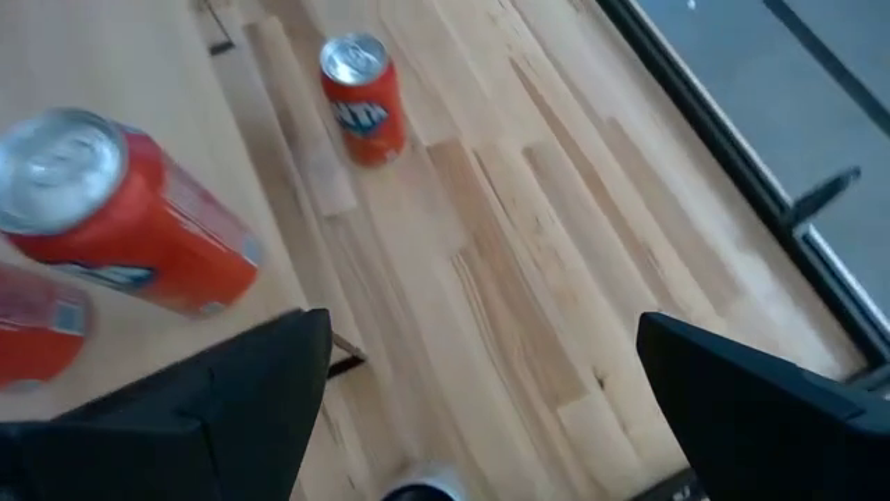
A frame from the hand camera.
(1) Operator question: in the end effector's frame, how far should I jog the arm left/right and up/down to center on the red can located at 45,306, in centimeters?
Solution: Left by 23.2 centimeters / down by 5.7 centimeters.
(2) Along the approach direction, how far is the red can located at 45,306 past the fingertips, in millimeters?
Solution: Around 119 millimeters.
